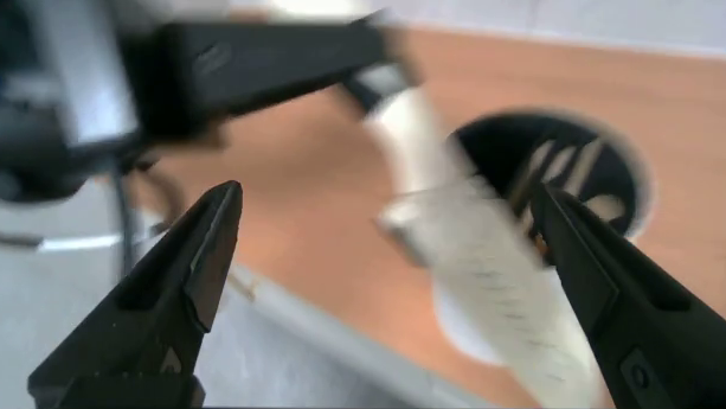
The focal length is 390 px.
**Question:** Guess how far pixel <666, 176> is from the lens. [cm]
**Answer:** 49.2 cm

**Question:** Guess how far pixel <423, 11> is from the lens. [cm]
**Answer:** 77.4 cm

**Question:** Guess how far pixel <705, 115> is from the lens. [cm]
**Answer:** 53.7 cm

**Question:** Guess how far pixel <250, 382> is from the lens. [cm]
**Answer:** 131.7 cm

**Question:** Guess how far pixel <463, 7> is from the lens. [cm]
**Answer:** 72.3 cm

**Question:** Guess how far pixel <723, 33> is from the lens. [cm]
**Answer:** 55.2 cm

